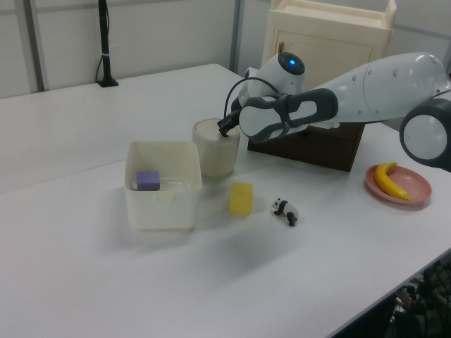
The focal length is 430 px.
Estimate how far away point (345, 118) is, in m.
0.80
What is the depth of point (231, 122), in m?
1.14
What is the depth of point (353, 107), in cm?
77.8
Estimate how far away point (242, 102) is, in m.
1.07
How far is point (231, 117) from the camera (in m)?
1.13
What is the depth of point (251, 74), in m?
1.08
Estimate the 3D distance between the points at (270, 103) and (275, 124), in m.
0.05
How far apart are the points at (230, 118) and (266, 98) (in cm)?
21.5
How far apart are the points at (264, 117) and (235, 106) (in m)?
0.22
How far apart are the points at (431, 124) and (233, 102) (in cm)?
58.7
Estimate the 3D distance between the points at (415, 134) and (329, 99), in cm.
19.4
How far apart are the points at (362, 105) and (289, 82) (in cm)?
22.6
